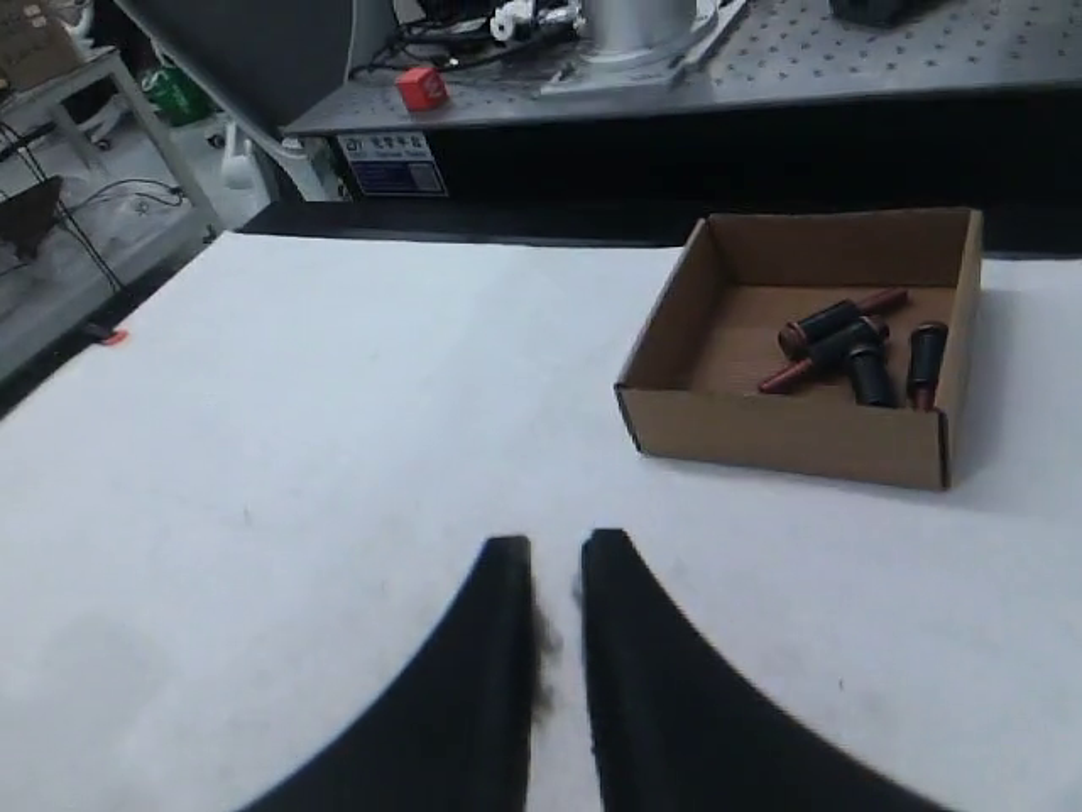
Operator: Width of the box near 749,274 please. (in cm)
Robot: Maybe 15.1 centimeters.
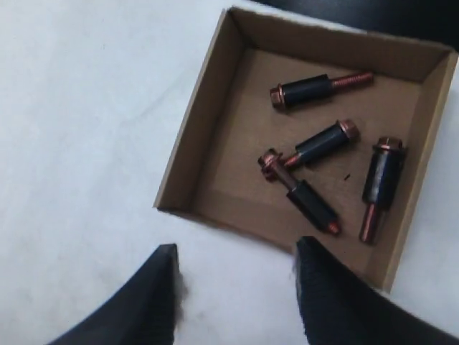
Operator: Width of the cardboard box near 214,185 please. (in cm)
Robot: Maybe 14.9 centimeters.
